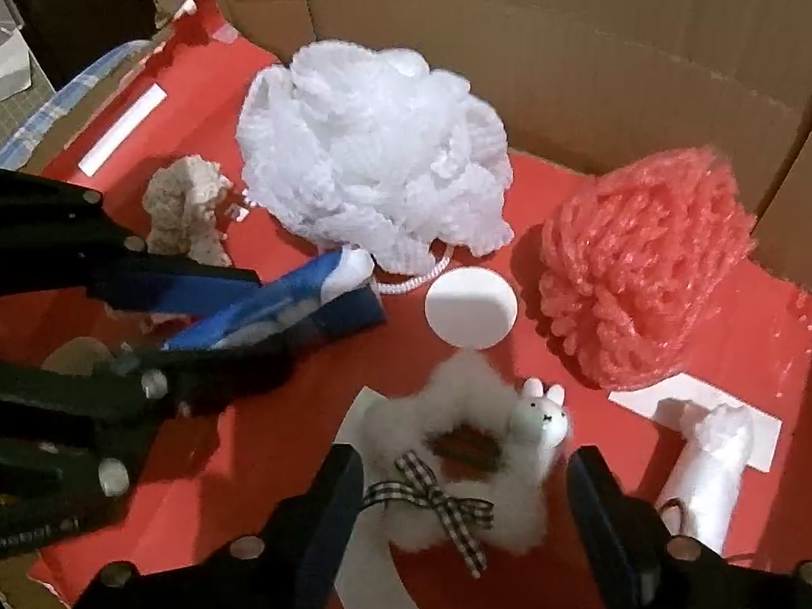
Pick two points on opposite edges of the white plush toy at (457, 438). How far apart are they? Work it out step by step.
True size ≈ 5.5 cm
Endpoints: (372, 405), (547, 473)
Size in the image = √((547 − 372)² + (473 − 405)²) = 188 px
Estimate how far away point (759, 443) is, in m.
0.135
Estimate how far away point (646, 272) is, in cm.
11.6
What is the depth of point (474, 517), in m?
0.116
